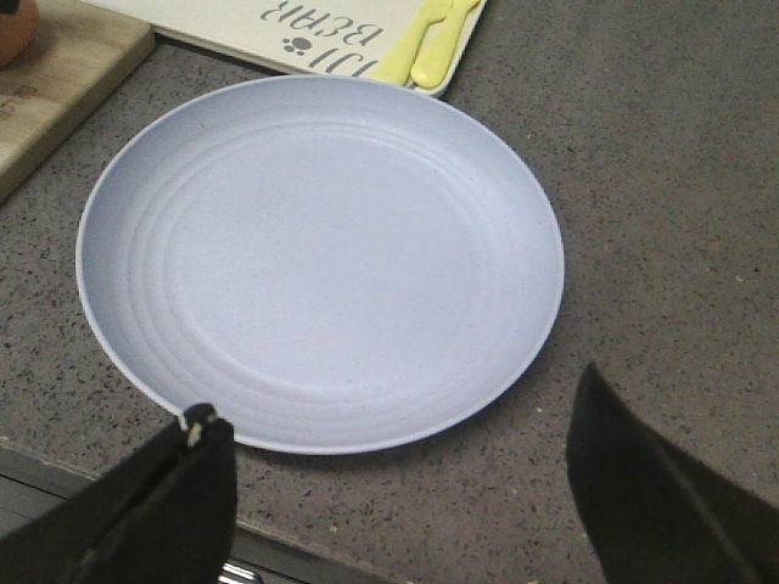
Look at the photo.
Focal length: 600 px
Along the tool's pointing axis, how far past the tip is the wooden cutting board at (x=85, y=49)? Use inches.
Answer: 11.7 in
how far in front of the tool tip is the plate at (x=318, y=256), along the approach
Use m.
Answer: 0.199 m
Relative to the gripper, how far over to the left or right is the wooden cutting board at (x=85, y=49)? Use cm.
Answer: 18.9 cm left
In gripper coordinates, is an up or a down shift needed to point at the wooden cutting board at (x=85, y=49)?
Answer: Up
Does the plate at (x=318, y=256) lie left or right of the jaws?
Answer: Left
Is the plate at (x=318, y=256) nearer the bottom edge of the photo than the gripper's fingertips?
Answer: No
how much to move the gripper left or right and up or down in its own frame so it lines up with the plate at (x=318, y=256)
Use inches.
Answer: 1.6 in left, 1.1 in down
